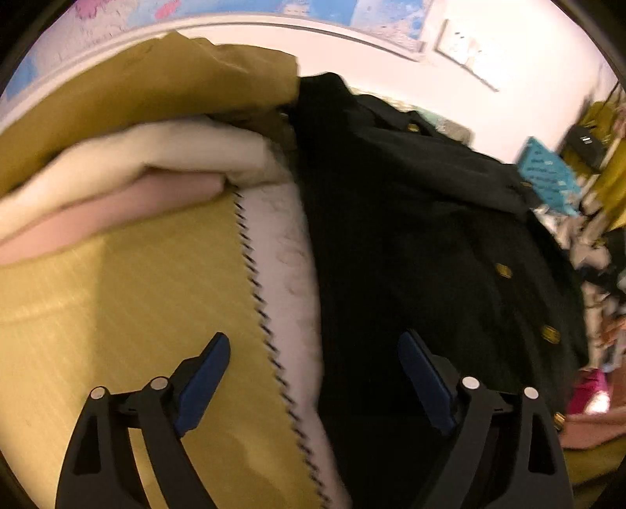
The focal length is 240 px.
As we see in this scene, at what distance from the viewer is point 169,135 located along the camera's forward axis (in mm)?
99

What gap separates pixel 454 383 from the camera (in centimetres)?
7.0

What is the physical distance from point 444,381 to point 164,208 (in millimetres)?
171

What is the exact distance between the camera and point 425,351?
3.54 inches

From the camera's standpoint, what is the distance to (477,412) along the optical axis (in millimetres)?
52

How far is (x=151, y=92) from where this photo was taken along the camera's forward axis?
0.251 feet

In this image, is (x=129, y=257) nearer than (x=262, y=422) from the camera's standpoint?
No

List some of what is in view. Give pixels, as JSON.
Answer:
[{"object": "black coat", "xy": [411, 234]}]

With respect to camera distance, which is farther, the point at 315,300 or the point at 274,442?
the point at 315,300

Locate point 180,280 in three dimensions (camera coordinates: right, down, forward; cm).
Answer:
(-8.0, 0.7, 12.8)

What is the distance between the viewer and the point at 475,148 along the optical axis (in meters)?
0.494

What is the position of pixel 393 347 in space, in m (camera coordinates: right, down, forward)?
(0.042, 0.042, 0.118)

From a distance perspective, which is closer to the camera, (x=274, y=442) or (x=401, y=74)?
(x=274, y=442)

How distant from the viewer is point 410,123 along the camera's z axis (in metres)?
0.255

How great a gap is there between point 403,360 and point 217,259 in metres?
0.120

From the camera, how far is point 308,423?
9.7 cm

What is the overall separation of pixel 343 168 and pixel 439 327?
0.421 ft
